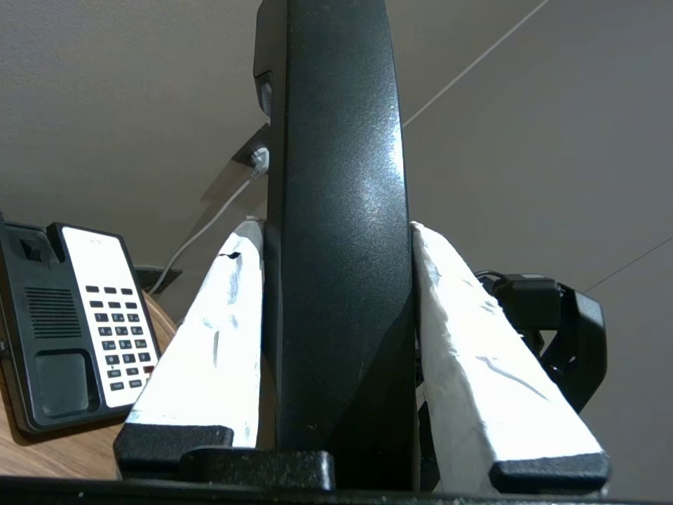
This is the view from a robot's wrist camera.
**How much more remote from the camera is point (550,131) than point (333,317)?**
About 767 mm

**If you stretched a string from point (242,28) straight to the glossy black phone handset located at (335,139), how long would it be?**
About 503 mm

**Depth reading at the glossy black phone handset located at (335,139)?**
About 109 mm

**Give me the difference in range between point (636,372) and point (373,143), the first being farther.**
About 678 mm

**What is the Euclidean distance between point (636,372) and point (558,249)?**
About 233 mm

**If I'm looking through this camera, how far away is point (558,249)?**
About 846 mm

